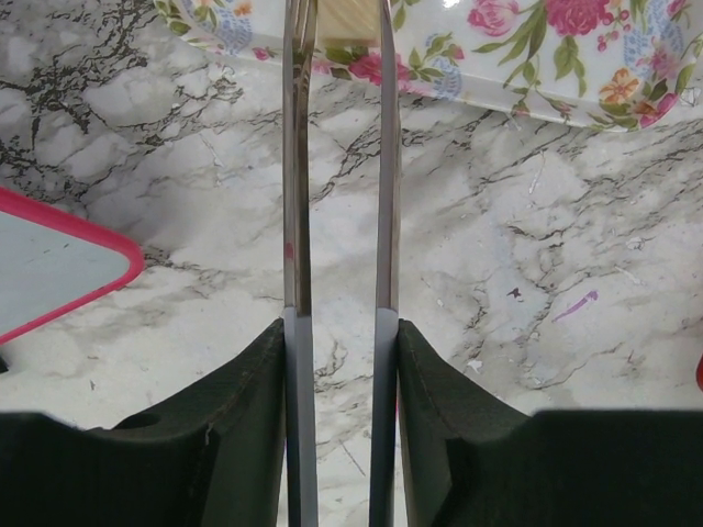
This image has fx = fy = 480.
1. Out of the point at [235, 37] and the point at [434, 277], which is closer in? Tell me briefly.
Looks like the point at [235, 37].
2. How far do you reckon the point at [700, 271] is from the point at [235, 37]? Answer in a sentence.
I'd say 24.5 centimeters.
3. Is distance camera to the point at [700, 271] smaller than 31 centimeters?
Yes
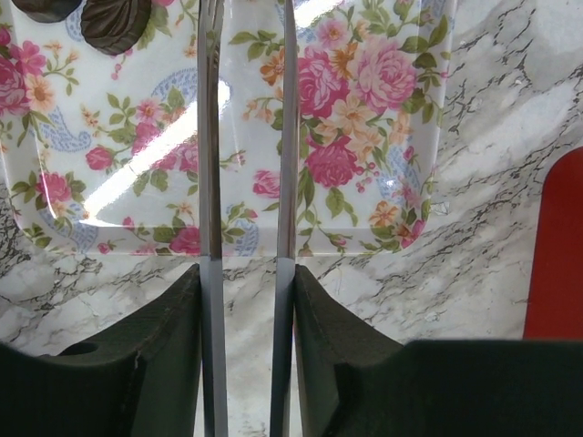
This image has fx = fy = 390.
4. How far do you reckon the point at [12, 210] is from the point at [188, 184]? Answer in a sentence.
I'd say 10.2 centimeters.
5. Is distance camera to the point at [188, 184] smaller than 9.7 centimeters?
No
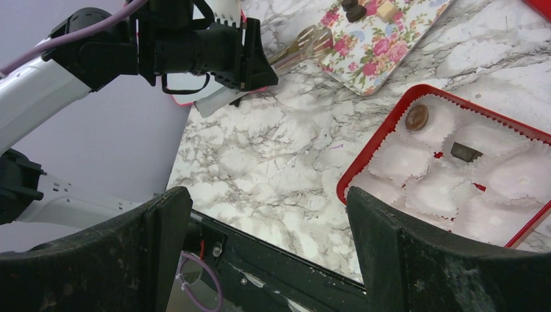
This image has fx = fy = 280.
6. How far do you reckon the point at [296, 192] is from the point at [142, 101]? Answer in a sentence.
I'd say 56.7 centimeters.
7. Is distance camera to the point at [296, 192] smaller than 40 centimeters?
No
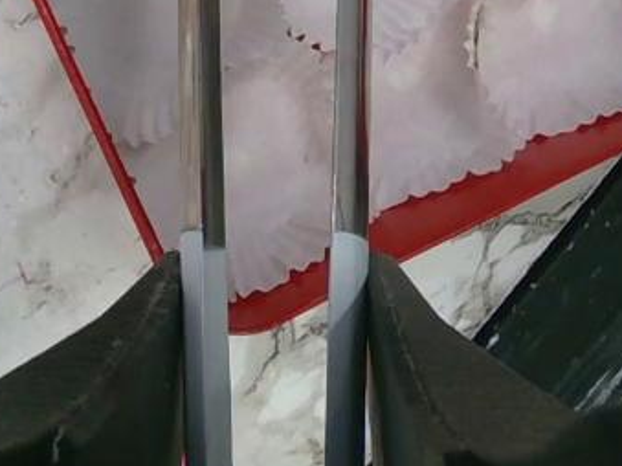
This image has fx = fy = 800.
8. How far do you reckon the point at [333, 294] is from the point at [22, 55]? Answer in a sentence.
I'd say 14.4 centimeters.
9. Is distance camera to the point at [347, 200] smaller than 7.1 centimeters?
No
